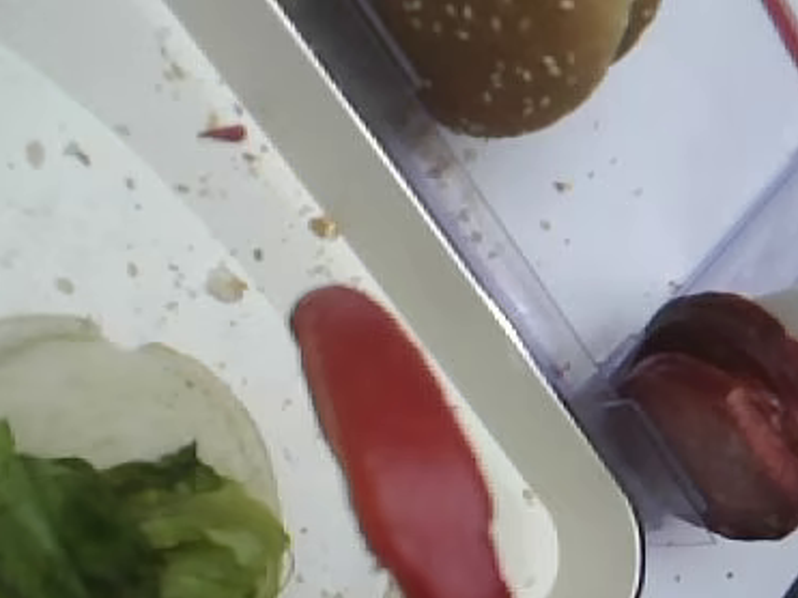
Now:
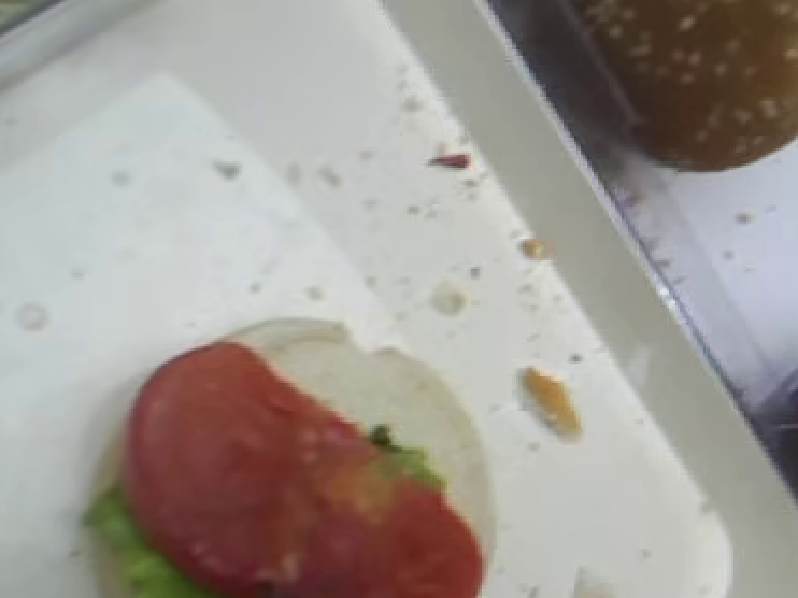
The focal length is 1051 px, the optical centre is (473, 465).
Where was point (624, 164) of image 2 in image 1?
[427, 133]
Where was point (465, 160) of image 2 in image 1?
[241, 132]
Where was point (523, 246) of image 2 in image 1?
[313, 224]
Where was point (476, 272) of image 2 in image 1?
[259, 253]
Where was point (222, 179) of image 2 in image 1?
out of view
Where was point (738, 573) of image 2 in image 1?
[568, 558]
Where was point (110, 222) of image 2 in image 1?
out of view
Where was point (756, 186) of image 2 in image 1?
[573, 152]
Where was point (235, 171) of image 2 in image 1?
out of view
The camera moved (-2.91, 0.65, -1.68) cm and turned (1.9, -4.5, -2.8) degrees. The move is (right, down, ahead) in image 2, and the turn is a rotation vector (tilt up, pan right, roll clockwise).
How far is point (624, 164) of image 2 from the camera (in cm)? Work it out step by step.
In image 1: (427, 133)
Lens distortion: small
Corrected for the turn = (427, 133) rotated by (-1.9, 4.5, 2.8) degrees = (525, 171)
Parallax in x = 525 - 624 = -99 px
Pixels from centre = 525 - 473 = 52 px
Depth = (focal length × move right - pixels from centre × move ahead) / parallax = (1051 × (-2.91) - 52 × (-1.68)) / (-99) = (-3058.41 - (-87.36)) / (-99) = -2971.05 / (-99) = 30.0 cm
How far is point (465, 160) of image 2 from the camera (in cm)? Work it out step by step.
In image 1: (241, 132)
Lens distortion: small
Corrected for the turn = (241, 132) rotated by (-1.9, 4.5, 2.8) degrees = (343, 165)
Parallax in x = 343 - 465 = -122 px
Pixels from centre = 343 - 473 = -130 px
Depth = (focal length × move right - pixels from centre × move ahead) / parallax = (1051 × (-2.91) - (-130) × (-1.68)) / (-122) = (-3058.41 - 218.4) / (-122) = -3276.81 / (-122) = 26.9 cm
